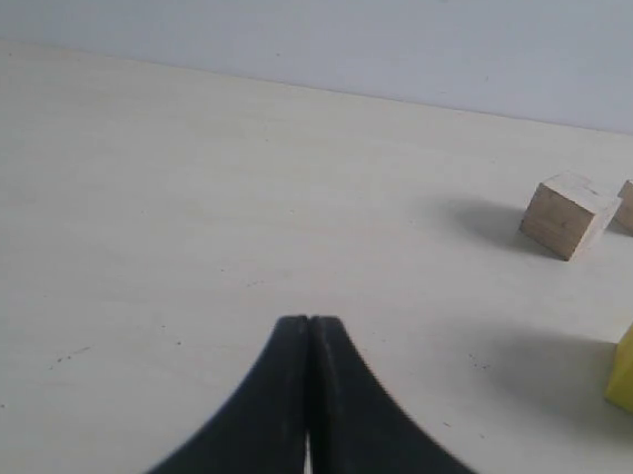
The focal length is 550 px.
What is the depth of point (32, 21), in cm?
63.2
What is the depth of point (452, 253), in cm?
44.2
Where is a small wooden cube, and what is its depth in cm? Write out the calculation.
Location: (569, 214)
Edge pixels: (547, 247), (588, 180)
Apparent size = sqrt((588 - 547)^2 + (247 - 180)^2) = 79 px
Physical size: about 6.7 cm
Distance = focal length * physical size / apparent size = 550 * 6.7 / 79 = 46.6 cm
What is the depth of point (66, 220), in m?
0.41
